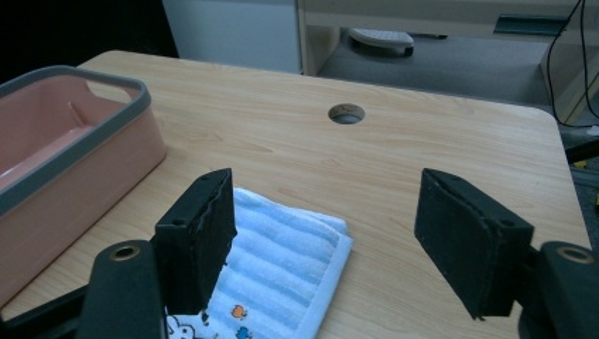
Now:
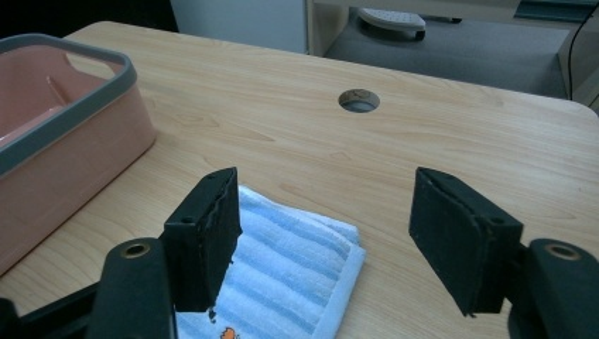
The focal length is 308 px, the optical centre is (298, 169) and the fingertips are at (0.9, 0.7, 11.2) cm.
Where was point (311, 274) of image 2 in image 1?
[306, 260]
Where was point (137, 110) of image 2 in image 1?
[151, 129]
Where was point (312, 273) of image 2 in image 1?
[307, 258]
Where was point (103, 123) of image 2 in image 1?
[124, 140]
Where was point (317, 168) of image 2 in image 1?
[310, 174]
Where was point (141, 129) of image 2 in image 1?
[154, 145]
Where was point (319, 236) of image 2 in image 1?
[313, 228]
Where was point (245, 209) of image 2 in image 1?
[248, 209]
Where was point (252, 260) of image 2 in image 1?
[255, 250]
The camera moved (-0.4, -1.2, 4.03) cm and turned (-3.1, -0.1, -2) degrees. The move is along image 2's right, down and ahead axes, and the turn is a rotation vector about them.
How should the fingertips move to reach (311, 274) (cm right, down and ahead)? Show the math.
In image 1: (306, 260)
Lens distortion: small
Without the rotation = (306, 260) rotated by (3.1, 0.1, 2) degrees = (304, 242)
Parallax in y = 242 - 274 = -32 px
Pixels from centre = 242 - 169 = 73 px
Depth = (focal length * move down - pixels from centre * move ahead) / parallax = (308 * (-1.2) - 73 * 4.03) / (-32) = (-369.6 - 294.19) / (-32) = -663.79 / (-32) = 20.7 cm
Right of the camera = (x - centre x) * depth / focal length = (311 - 298) * 20.7 / 308 = 0.9 cm
Down from the camera = (y - centre y) * depth / focal length = (274 - 169) * 20.7 / 308 = 7.1 cm
From the fingertips = (right, down, depth) - fingertips = (0.9, 7.1, 20.7) - (0.9, 0.7, 11.2) = (0.0, 6.4, 9.5) cm
If I closed now, would that point be between the fingertips? no
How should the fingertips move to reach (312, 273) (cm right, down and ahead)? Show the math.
In image 1: (307, 258)
Lens distortion: small
Without the rotation = (307, 258) rotated by (3.1, 0.1, 2) degrees = (305, 240)
Parallax in y = 240 - 273 = -33 px
Pixels from centre = 240 - 169 = 71 px
Depth = (focal length * move down - pixels from centre * move ahead) / parallax = (308 * (-1.2) - 71 * 4.03) / (-33) = (-369.6 - 286.13) / (-33) = -655.73 / (-33) = 19.9 cm
Right of the camera = (x - centre x) * depth / focal length = (312 - 298) * 19.9 / 308 = 0.9 cm
Down from the camera = (y - centre y) * depth / focal length = (273 - 169) * 19.9 / 308 = 6.7 cm
From the fingertips = (right, down, depth) - fingertips = (0.9, 6.7, 19.9) - (0.9, 0.7, 11.2) = (0.0, 6.0, 8.7) cm
If I closed now, would that point be between the fingertips? no
